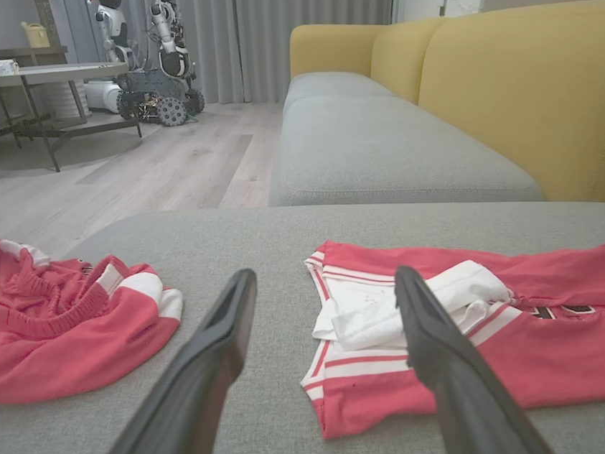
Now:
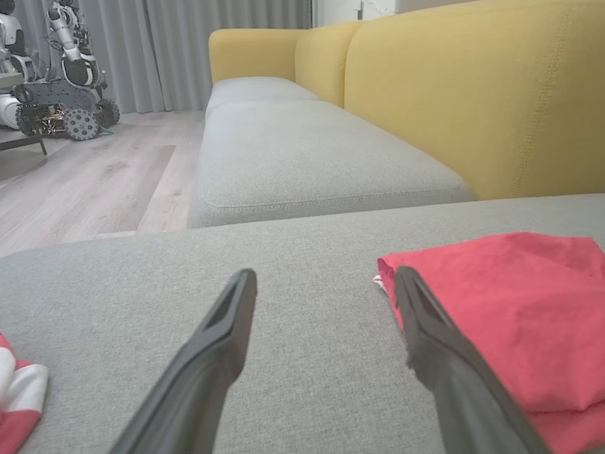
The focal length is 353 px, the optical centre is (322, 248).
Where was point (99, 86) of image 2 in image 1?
[189, 77]
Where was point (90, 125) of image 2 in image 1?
[179, 112]
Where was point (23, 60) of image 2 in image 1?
[125, 51]
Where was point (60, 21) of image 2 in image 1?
[160, 16]
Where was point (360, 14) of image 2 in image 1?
[442, 10]
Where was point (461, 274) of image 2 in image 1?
[518, 257]
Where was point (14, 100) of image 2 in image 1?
[116, 87]
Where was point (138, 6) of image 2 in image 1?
[228, 2]
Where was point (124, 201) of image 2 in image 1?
[207, 183]
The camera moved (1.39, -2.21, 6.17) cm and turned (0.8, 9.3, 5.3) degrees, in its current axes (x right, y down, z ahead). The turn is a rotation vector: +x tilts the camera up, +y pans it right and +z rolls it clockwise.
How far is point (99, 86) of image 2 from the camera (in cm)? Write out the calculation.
Same point in image 1: (189, 77)
Lens distortion: small
With the camera's turn undone = (189, 77) rotated by (-0.8, -9.3, -5.3) degrees = (103, 86)
Parallax in x = 103 - 99 = 4 px, too small to triangulate
Depth: about 250.2 cm
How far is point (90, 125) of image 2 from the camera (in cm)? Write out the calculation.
Same point in image 1: (179, 112)
Lens distortion: small
With the camera's turn undone = (179, 112) rotated by (-0.8, -9.3, -5.3) degrees = (95, 124)
Parallax in x = 95 - 90 = 5 px, too small to triangulate
Depth: about 234.8 cm
